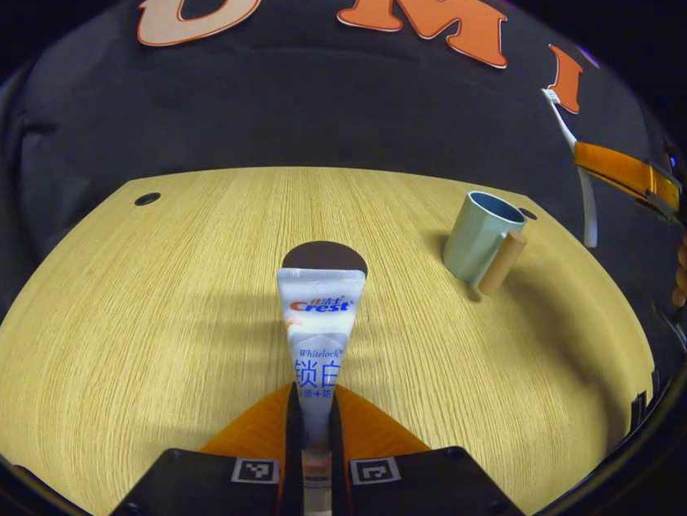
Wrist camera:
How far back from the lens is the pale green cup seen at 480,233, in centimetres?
About 27.6 centimetres.

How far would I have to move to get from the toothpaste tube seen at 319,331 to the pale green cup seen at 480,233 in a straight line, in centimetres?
About 23.8 centimetres.

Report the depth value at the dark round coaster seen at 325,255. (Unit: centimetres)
About 32.0 centimetres.

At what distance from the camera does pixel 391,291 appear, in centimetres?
About 28.4 centimetres.

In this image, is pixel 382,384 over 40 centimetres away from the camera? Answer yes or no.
No.

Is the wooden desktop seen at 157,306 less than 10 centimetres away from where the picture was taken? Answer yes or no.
No.

